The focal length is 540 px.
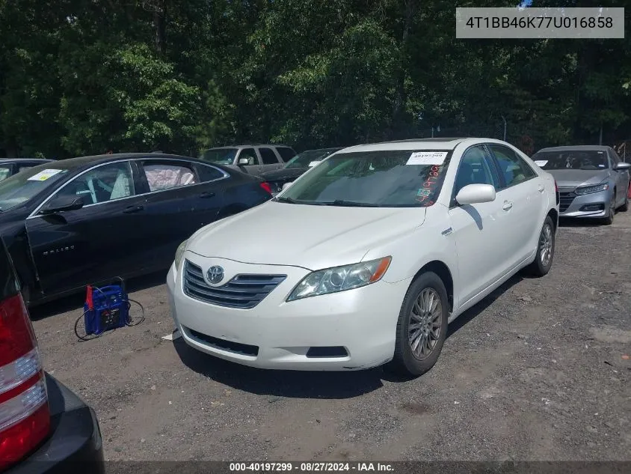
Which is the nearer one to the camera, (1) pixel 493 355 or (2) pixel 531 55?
(1) pixel 493 355

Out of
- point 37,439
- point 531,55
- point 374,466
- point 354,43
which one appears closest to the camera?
point 37,439

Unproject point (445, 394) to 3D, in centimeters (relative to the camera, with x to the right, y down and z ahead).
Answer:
(85, 102, 351)

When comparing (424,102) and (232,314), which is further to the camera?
(424,102)

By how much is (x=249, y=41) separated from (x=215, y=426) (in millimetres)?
17419

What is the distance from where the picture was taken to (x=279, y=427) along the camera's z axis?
3.20m

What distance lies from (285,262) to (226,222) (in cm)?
117

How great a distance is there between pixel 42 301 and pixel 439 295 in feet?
12.1

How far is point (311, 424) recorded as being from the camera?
10.6 feet

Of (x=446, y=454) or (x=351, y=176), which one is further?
(x=351, y=176)

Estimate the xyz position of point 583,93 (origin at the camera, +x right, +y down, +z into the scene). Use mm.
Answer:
(8963, -4801, 18100)

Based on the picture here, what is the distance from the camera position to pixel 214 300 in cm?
352

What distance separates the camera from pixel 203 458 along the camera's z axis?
2927mm

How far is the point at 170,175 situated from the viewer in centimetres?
644

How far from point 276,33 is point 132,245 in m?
14.1

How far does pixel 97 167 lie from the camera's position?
5725mm

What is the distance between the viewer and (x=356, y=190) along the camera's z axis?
14.9ft

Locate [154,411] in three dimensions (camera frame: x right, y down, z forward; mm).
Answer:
(-1030, 1113, 3456)

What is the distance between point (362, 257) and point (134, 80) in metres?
16.1

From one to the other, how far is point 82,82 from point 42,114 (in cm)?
431

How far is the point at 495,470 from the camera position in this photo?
2.72 m

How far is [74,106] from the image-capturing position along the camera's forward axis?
63.5 ft

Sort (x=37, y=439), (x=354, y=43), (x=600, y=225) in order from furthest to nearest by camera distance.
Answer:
1. (x=354, y=43)
2. (x=600, y=225)
3. (x=37, y=439)
